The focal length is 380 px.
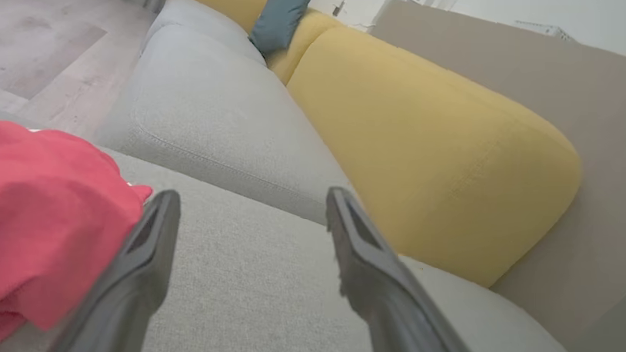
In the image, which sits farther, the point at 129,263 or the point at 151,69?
the point at 151,69

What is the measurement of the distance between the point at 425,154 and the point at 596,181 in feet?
1.19

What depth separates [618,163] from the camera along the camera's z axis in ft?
2.79

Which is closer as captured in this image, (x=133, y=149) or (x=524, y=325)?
(x=133, y=149)

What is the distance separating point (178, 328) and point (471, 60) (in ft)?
4.26

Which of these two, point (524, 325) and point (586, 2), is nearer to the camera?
point (524, 325)

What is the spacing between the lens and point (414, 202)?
820 millimetres

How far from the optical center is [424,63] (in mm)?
1069

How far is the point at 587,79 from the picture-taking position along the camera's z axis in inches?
38.10

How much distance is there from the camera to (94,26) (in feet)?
6.56

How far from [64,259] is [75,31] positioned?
2.08 meters

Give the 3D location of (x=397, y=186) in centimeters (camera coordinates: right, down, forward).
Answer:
(18.2, 2.2, 87.0)

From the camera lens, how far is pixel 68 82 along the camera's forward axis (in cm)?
126.4

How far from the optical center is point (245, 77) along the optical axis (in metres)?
1.15

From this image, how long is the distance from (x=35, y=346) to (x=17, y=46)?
5.191 ft

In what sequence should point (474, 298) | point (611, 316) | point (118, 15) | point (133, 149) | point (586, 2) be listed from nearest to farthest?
point (133, 149)
point (474, 298)
point (611, 316)
point (586, 2)
point (118, 15)

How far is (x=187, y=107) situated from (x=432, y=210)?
0.53 meters

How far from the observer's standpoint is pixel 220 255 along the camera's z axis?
0.36 metres

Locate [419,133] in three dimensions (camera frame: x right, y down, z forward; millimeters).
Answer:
(232, -96, 880)

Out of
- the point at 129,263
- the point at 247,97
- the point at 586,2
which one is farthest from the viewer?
the point at 586,2

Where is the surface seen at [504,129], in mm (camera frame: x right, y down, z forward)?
(353, -88, 758)

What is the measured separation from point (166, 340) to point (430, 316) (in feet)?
0.78

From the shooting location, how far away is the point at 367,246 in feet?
0.28
